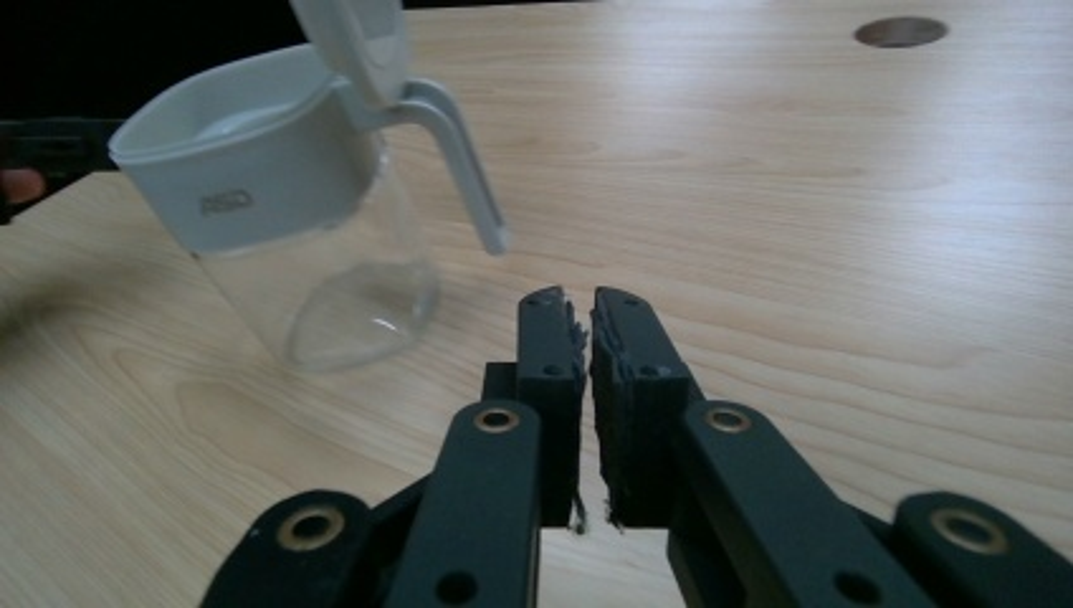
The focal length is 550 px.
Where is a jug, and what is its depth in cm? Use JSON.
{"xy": [254, 163], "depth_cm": 16.2}
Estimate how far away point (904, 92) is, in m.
0.290
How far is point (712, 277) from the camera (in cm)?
22.0
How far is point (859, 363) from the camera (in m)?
0.178
